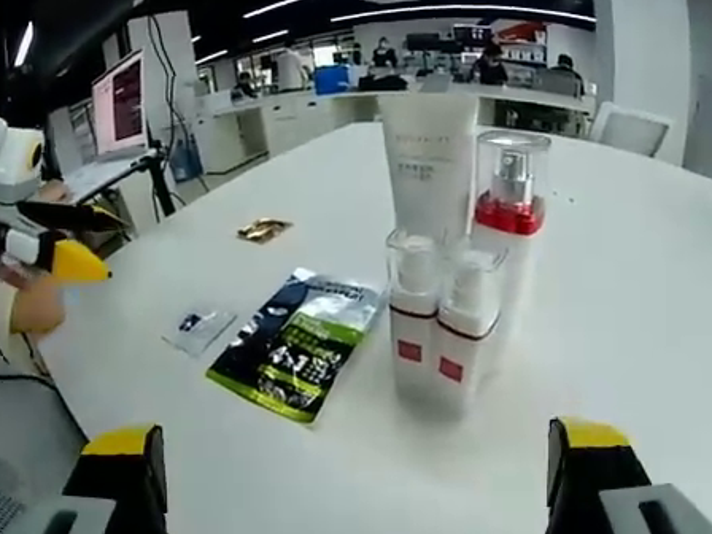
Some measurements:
I wonder if point column 518, row 113 is further away from the camera than point column 104, row 62. nope
If I'm looking through this camera, how far away is point column 468, row 510? 14.9 centimeters
Check which of point column 110, row 51 and point column 549, row 172 is farther from the camera. point column 110, row 51
Depth estimate for point column 399, row 180, please. 20.2 centimeters
Give the 3D distance separating point column 468, row 510 and point column 479, row 269. 14.0 centimeters
Measure the straight-line distance from point column 104, row 62 to point column 549, row 172. 578.2 centimeters
how far is point column 110, row 51 from point column 518, row 113 in real life 545.1 centimeters
I'd like the distance from the camera to point column 479, row 269. 14.6 centimeters
